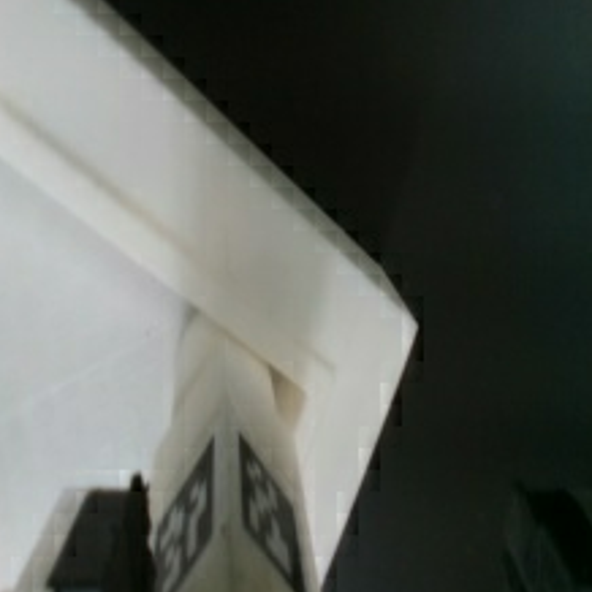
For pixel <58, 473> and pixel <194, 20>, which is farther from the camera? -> Pixel <58, 473> is farther.
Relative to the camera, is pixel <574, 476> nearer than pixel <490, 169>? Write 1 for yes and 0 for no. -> 0
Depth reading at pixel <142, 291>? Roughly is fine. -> The depth is 6 inches.
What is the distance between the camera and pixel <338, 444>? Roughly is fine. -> Roughly 5 inches.
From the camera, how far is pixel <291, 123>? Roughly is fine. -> It's 6 inches away.
